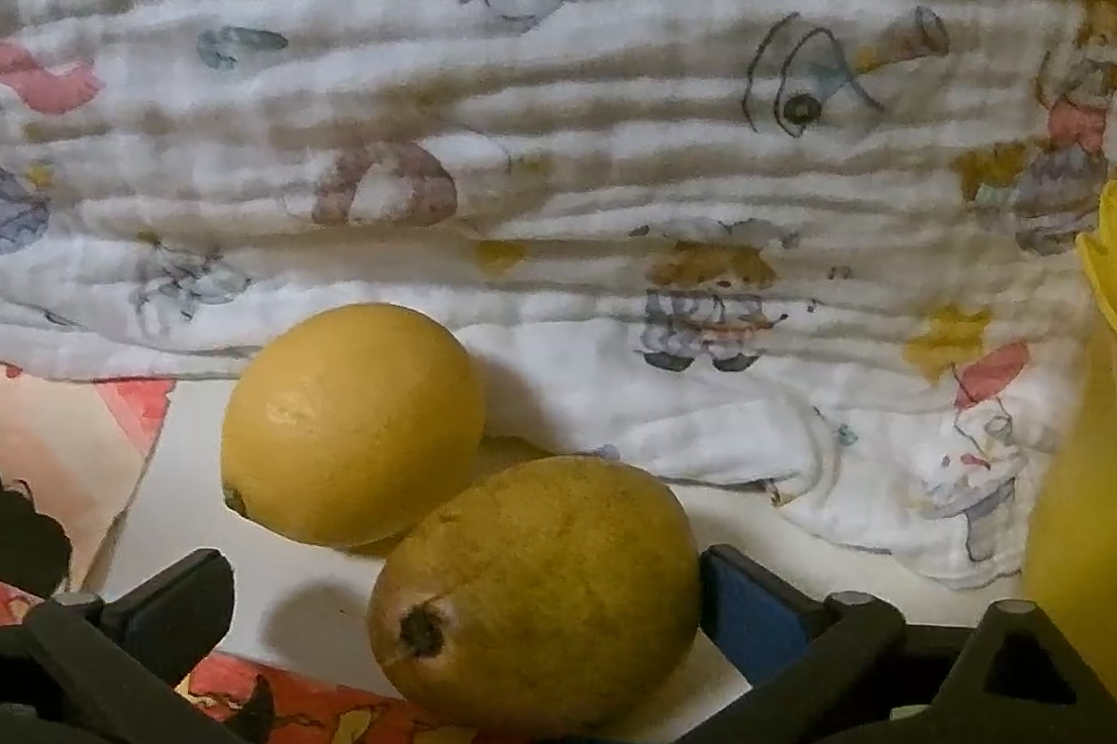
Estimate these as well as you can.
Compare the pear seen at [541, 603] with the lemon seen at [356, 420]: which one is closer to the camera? The pear.
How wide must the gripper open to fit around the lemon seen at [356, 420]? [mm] Approximately 57 millimeters.
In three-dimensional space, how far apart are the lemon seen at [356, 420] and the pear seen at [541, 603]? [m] Approximately 0.06 meters.
